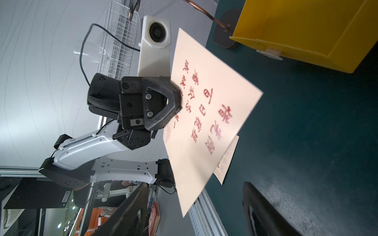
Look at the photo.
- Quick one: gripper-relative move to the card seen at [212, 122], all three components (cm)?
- 1.4 centimetres to the right, 4.5 centimetres up and 1.4 centimetres forward in the gripper frame.
